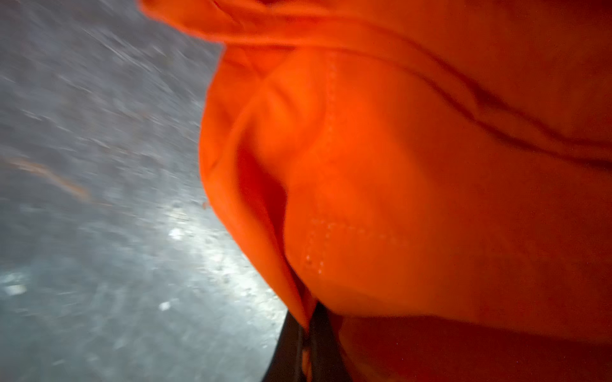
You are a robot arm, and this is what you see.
What distance separates the spot at 98,334 from the camera?

140 millimeters

Could you check which is nearer to the camera, the spot at 133,167 or the spot at 343,354?

the spot at 343,354

Find the depth of the spot at 212,365.

135 millimeters

What's the camera's distance to the spot at 198,243?

133 millimeters

depth from camera for the spot at 51,55

136 millimeters

Tell me the distance from the viewpoint to the spot at 165,149.

133 millimeters

